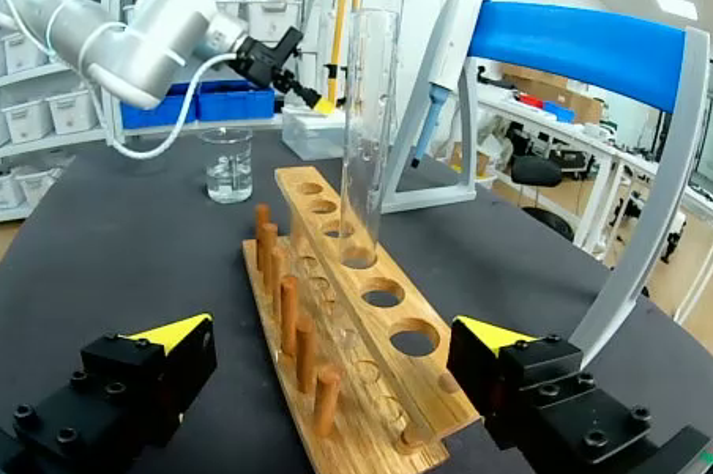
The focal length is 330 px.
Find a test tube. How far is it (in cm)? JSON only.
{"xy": [376, 25], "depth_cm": 12.3}
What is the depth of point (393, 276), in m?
0.17
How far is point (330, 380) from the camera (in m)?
0.12
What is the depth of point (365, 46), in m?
0.13
